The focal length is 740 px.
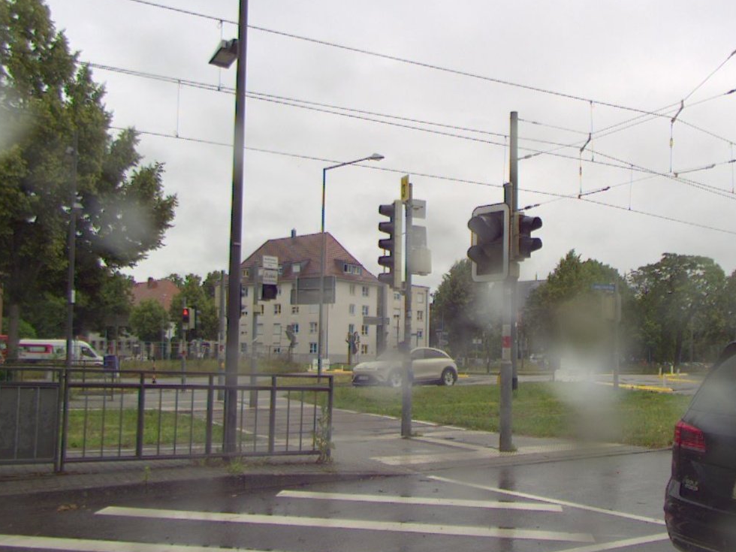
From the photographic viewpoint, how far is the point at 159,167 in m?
31.5

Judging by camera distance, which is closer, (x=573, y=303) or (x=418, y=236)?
(x=418, y=236)

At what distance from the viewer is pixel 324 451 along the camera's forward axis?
8.37 metres

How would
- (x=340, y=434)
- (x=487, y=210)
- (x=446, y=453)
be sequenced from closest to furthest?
1. (x=446, y=453)
2. (x=487, y=210)
3. (x=340, y=434)

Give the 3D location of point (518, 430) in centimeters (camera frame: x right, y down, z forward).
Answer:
(254, 249, 1216)

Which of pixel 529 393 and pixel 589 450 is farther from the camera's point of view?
pixel 529 393

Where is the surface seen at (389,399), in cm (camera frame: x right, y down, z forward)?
(57, 301, 1852)

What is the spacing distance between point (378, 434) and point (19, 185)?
72.4 feet

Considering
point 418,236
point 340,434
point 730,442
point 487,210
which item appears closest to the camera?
point 730,442

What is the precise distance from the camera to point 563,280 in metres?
74.7

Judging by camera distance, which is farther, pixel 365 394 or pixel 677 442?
pixel 365 394

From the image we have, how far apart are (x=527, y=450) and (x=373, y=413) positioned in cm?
608

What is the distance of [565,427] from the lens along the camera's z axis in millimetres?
11579

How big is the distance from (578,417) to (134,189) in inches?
892

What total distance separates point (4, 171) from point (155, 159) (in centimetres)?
736

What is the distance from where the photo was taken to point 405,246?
12.2m

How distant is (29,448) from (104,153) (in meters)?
24.8

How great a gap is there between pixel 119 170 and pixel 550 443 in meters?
24.6

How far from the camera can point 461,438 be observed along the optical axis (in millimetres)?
10550

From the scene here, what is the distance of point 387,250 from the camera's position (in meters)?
12.2

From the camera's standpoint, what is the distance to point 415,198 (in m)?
12.6

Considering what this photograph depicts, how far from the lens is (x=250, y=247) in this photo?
59.9ft

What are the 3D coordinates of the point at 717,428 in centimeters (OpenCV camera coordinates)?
(175, 73, 359)
